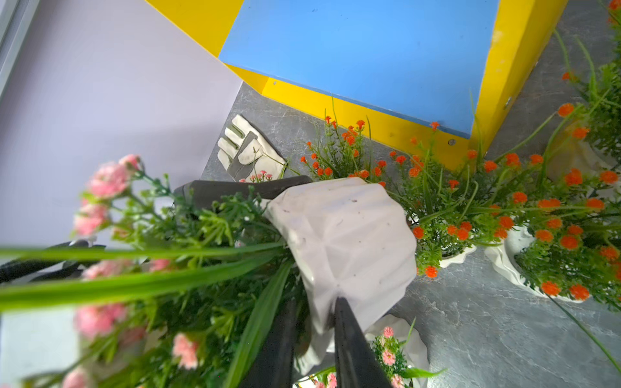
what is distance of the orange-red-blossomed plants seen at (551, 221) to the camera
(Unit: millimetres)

Estimated at 153 millimetres.

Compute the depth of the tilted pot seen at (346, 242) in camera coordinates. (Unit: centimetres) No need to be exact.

Looks like 10 centimetres.

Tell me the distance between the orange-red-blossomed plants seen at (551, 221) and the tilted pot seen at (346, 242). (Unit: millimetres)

approx 162 millimetres

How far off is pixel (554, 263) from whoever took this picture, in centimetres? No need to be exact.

Its depth is about 16 centimetres.

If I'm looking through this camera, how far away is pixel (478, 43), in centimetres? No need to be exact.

Maybe 20 centimetres.

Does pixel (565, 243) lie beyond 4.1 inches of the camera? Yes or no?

yes

